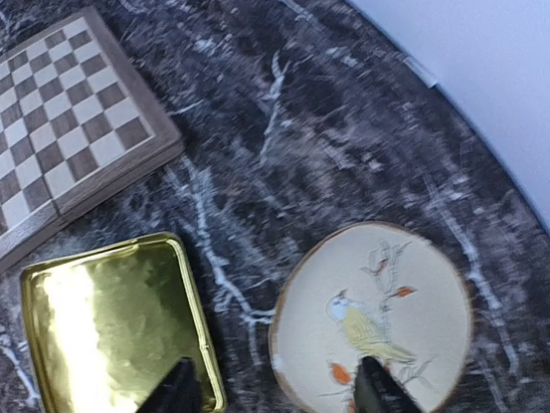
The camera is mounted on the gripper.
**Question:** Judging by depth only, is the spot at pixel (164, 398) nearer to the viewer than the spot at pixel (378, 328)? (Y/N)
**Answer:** Y.

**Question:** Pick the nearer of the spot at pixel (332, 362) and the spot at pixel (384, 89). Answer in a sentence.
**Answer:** Weighing the spot at pixel (332, 362) against the spot at pixel (384, 89) for camera distance, the nearer is the spot at pixel (332, 362).

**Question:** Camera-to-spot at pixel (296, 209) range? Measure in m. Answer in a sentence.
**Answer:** The spot at pixel (296, 209) is at a depth of 0.338 meters.

